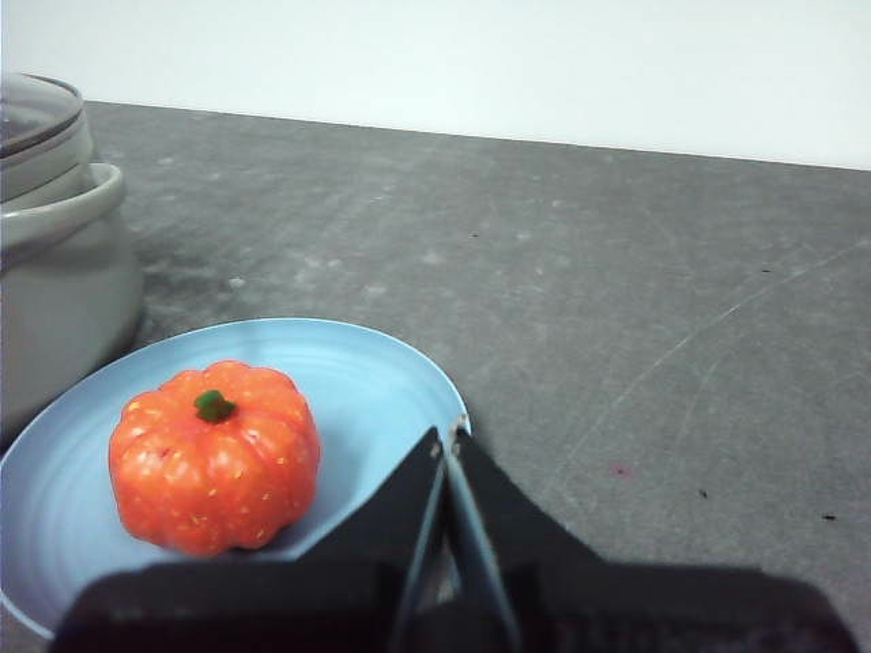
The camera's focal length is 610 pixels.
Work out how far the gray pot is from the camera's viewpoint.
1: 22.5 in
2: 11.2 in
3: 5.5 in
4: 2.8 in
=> 2
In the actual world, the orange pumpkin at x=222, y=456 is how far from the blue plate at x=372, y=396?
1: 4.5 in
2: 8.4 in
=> 1
